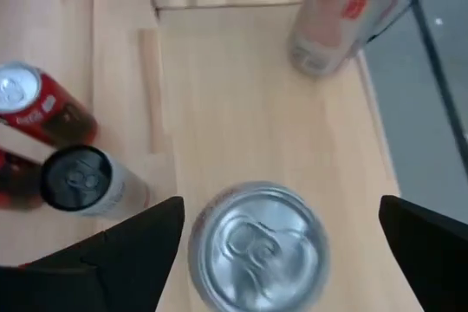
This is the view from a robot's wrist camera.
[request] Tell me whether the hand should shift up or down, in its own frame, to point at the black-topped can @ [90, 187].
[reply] down
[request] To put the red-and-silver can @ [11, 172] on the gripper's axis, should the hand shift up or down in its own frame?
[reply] down
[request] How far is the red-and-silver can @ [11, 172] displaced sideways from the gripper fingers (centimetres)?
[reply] 25.9 centimetres to the left
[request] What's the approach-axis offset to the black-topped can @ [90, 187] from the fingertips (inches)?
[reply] 4.1 inches
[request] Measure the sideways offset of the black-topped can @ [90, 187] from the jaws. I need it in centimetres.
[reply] 14.4 centimetres to the left
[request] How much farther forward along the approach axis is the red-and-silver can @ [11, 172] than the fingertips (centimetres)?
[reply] 16.1 centimetres
